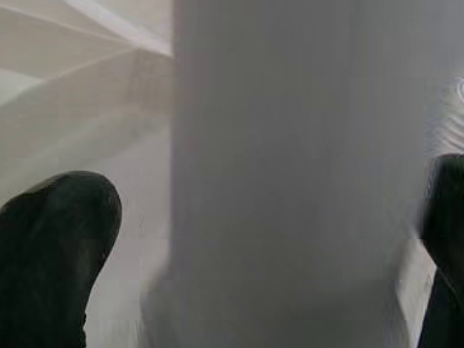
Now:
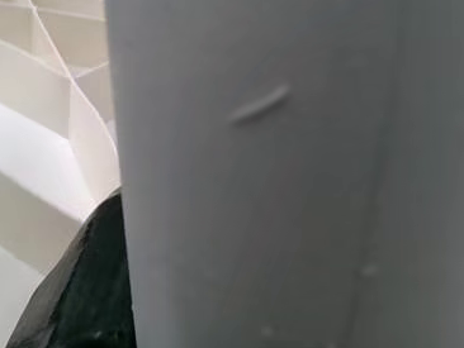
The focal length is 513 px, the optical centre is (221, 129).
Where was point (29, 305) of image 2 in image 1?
on the gripper
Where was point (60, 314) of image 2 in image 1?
on the gripper
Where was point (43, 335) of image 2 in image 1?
on the gripper
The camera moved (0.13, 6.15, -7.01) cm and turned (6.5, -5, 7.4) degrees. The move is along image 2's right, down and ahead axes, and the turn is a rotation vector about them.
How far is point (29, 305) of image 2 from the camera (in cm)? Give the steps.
In image 1: it moves with the camera, so can't triangulate
Depth by eye ≈ 6.6 cm
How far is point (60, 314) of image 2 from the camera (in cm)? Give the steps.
In image 1: it moves with the camera, so can't triangulate
Depth by eye ≈ 5.8 cm
